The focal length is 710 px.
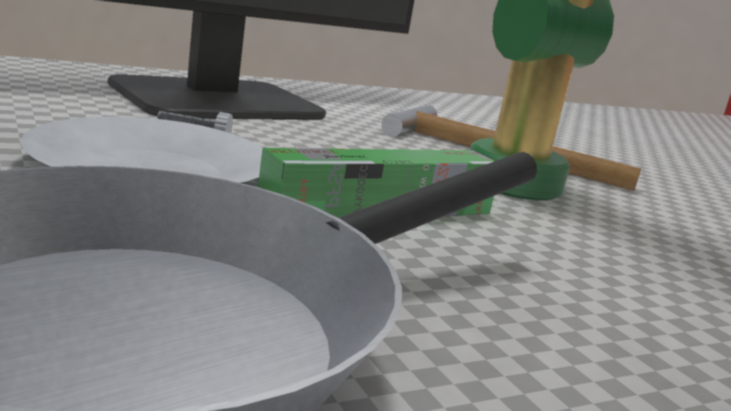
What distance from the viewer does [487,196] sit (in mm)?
462

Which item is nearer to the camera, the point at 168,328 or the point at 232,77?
the point at 168,328

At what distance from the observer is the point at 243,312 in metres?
0.360

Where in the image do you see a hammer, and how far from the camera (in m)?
(471,134), 0.814 m

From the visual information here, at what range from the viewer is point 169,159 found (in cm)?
58.1

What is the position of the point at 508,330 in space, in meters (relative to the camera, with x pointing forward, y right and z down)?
(0.399, 0.081, 0.070)

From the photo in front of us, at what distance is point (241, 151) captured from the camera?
1.956 ft

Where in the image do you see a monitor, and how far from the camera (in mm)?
[225,52], 831 mm

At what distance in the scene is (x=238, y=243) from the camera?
1.354ft

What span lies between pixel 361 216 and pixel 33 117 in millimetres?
398

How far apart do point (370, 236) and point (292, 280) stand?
0.163 ft

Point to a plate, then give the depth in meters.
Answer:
(144, 146), 0.598 meters

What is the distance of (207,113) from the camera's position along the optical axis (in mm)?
746

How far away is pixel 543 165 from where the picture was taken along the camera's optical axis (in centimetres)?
64.9

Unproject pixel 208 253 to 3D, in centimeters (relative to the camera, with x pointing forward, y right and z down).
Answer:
(41.4, -9.2, 2.8)

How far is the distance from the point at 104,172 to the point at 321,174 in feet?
0.489

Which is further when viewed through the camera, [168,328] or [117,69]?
[117,69]

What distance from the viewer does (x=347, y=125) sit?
829 millimetres

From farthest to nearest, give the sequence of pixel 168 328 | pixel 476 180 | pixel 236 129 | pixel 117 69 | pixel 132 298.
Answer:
pixel 117 69
pixel 236 129
pixel 476 180
pixel 132 298
pixel 168 328

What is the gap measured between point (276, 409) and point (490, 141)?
0.512 meters
